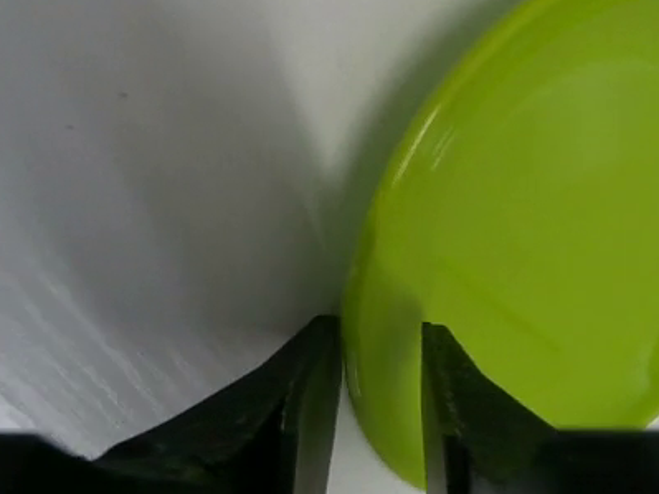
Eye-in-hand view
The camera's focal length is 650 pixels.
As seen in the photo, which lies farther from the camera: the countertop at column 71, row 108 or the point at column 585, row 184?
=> point at column 585, row 184
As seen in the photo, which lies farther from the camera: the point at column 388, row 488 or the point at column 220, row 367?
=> point at column 388, row 488
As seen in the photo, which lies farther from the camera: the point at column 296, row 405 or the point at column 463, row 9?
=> point at column 463, row 9
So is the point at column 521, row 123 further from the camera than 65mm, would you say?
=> yes
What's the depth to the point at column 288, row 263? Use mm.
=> 138
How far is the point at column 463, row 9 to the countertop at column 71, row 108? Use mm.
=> 76
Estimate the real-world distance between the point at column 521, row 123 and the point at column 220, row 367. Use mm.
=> 83
